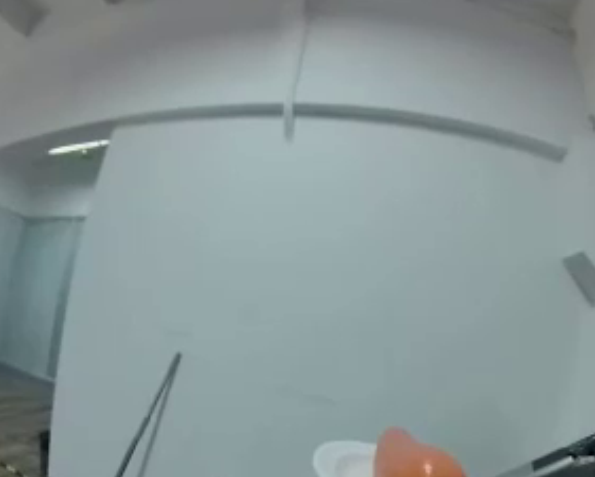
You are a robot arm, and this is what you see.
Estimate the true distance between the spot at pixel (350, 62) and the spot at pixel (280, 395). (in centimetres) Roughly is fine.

roughly 145 centimetres

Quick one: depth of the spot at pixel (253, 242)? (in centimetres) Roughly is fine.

roughly 128 centimetres

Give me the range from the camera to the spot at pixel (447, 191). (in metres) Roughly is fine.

roughly 1.24 metres

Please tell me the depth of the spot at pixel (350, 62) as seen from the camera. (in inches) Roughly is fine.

roughly 58 inches

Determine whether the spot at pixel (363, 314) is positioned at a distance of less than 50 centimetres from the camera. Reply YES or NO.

NO

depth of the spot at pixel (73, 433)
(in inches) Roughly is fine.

roughly 44 inches

